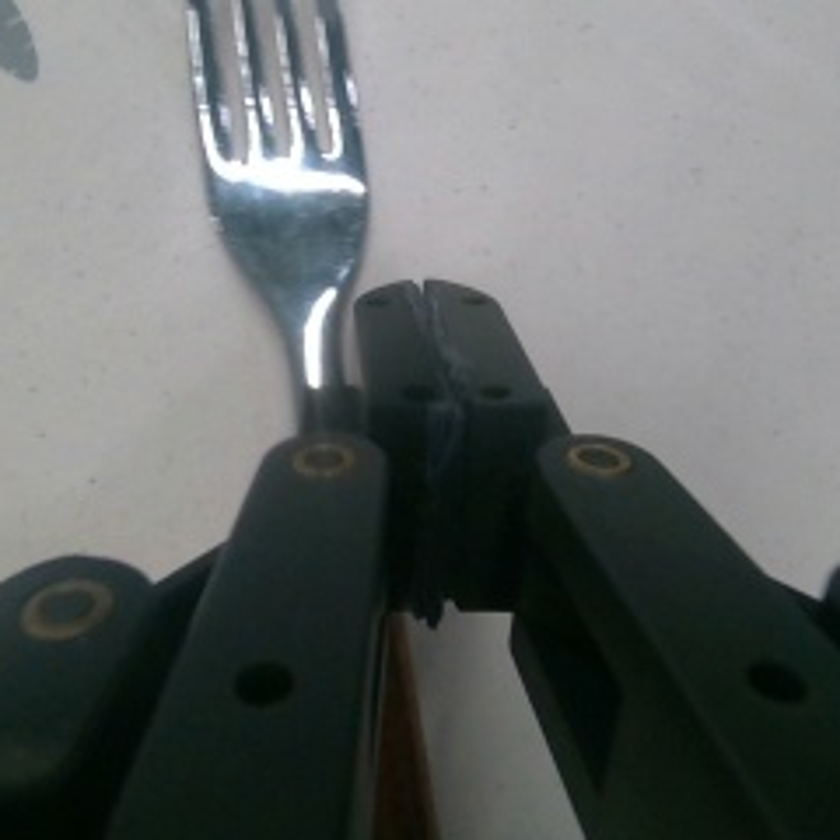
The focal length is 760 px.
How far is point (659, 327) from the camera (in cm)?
11.9
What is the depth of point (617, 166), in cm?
12.0
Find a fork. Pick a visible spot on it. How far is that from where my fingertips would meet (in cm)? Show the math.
Where the fingertips would meet: pixel (401, 387), depth ≈ 10.8 cm
Fork: pixel (278, 120), depth ≈ 11.6 cm
Forward = object depth − fingertip depth = 11.6 − 10.8 = 0.8 cm
Right of the fingertips ≈ -1.8 cm
Down from the fingertips ≈ -4.1 cm
Distance = √(forward² + right² + down²) = √(0.8² + (-1.8)² + (-4.1)²) = 4.5 cm
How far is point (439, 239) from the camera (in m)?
0.116
